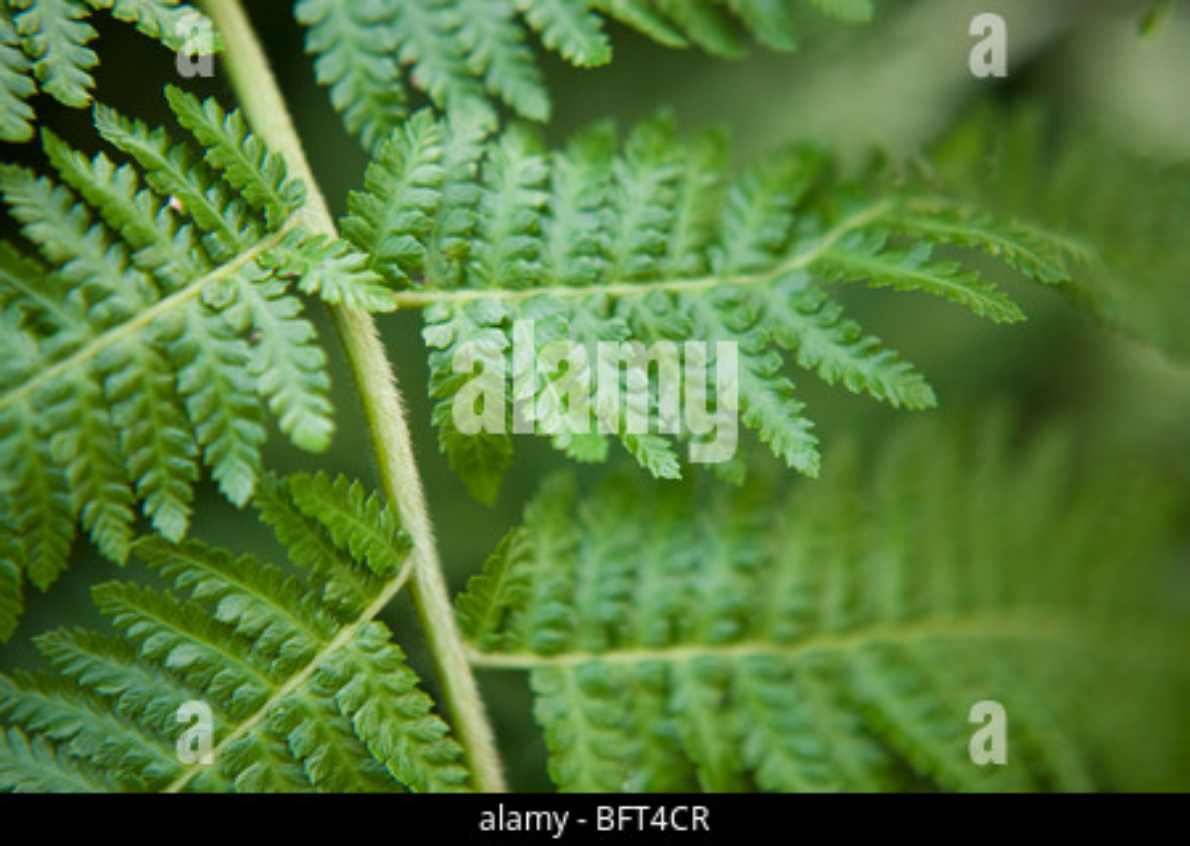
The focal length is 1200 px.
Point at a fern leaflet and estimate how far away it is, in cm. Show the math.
Pixel: (651, 281)
Edge pixels: (371, 265), (1064, 276)
Size in the image = √((1064 − 371)² + (276 − 265)²) = 693 px
Physical size ≈ 9.0 cm
Depth = focal length × physical size ÷ size in the image = 1200 × 9.0 ÷ 693 = 15.6 cm
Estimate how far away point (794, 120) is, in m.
0.234
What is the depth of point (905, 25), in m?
0.212
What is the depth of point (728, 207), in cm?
16.6
